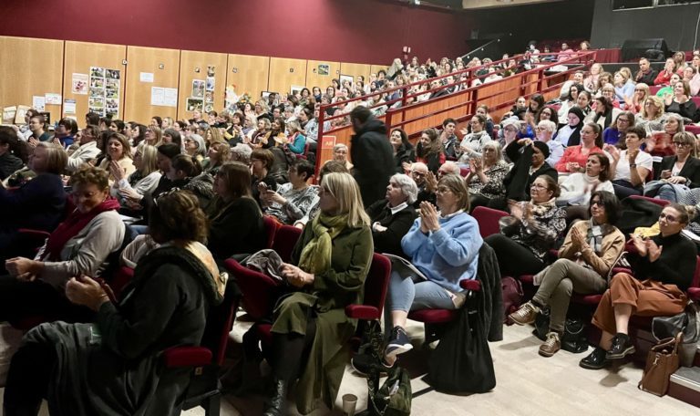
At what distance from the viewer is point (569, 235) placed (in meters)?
4.19

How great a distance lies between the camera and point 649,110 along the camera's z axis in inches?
269

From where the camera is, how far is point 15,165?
5.20 meters

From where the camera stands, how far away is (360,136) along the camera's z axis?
4.59 metres

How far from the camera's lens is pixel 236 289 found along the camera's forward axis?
2.43 metres

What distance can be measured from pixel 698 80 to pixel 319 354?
26.0 feet

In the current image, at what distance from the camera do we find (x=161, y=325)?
2121 millimetres

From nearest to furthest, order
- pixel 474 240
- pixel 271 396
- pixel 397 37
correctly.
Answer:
pixel 271 396, pixel 474 240, pixel 397 37

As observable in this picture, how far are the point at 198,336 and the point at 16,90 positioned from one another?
429 inches

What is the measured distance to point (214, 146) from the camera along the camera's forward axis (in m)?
5.57

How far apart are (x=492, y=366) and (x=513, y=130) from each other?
10.9ft

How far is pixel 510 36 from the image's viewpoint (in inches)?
663

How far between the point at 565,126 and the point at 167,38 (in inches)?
346

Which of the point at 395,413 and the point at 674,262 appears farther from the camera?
the point at 674,262

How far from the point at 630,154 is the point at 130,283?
4598 millimetres

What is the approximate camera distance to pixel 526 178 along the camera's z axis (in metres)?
5.19

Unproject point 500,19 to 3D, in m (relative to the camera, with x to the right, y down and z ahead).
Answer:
(4.12, -5.14, 17.11)

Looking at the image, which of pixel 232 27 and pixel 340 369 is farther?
pixel 232 27

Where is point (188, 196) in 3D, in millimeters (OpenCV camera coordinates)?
(-612, -43, 2371)

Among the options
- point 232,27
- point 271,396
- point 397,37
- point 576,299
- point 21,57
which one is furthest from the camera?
point 397,37

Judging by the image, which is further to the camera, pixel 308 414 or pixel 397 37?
pixel 397 37

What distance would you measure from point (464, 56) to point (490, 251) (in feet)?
45.9

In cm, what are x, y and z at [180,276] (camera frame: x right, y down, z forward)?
(-59, 24, 218)
